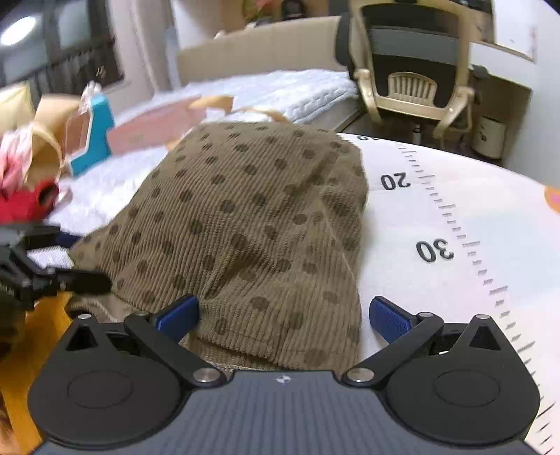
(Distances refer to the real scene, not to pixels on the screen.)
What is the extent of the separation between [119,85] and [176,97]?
5.208 feet

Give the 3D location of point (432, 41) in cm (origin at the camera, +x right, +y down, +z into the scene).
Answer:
(55.2, -72.8, 64.1)

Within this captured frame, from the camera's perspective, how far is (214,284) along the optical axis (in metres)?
0.146

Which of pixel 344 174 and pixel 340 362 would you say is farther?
pixel 344 174

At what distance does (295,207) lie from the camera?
17.5 cm

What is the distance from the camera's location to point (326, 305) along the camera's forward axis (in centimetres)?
13.4

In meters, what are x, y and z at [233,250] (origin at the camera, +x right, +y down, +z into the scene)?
(-0.030, 0.008, 0.155)

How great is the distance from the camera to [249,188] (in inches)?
6.71

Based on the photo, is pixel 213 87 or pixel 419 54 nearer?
pixel 419 54

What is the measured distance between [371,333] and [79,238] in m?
0.283

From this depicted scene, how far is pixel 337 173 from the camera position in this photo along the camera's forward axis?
0.619ft

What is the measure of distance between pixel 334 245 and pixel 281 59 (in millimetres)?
1550

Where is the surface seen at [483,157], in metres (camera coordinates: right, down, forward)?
(1.378, -0.550, 1.343)

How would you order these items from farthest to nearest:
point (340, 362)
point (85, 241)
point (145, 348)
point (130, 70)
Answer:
point (130, 70) → point (85, 241) → point (340, 362) → point (145, 348)

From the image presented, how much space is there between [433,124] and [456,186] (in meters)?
0.817

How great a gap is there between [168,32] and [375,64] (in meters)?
2.335

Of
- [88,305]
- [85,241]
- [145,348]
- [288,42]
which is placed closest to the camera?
[145,348]

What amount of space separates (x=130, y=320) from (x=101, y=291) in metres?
0.109

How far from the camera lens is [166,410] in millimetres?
41

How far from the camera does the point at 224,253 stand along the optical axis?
0.154 metres

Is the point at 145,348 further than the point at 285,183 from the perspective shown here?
No

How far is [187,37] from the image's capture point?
161.4 cm

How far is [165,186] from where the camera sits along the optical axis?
17.7cm
